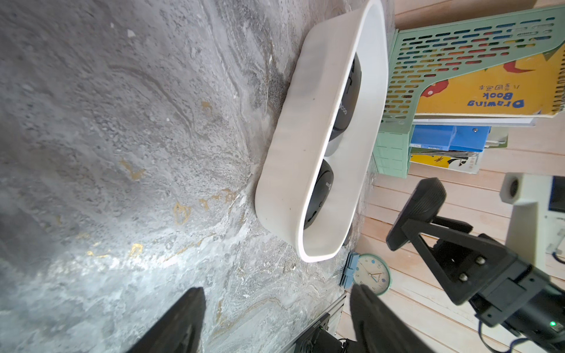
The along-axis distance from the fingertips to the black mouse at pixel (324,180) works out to 0.167 m.
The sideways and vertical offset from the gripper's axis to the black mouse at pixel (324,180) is 0.061 m to the right and 0.028 m down.
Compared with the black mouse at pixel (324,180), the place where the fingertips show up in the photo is lower.
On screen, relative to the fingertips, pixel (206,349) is lower.
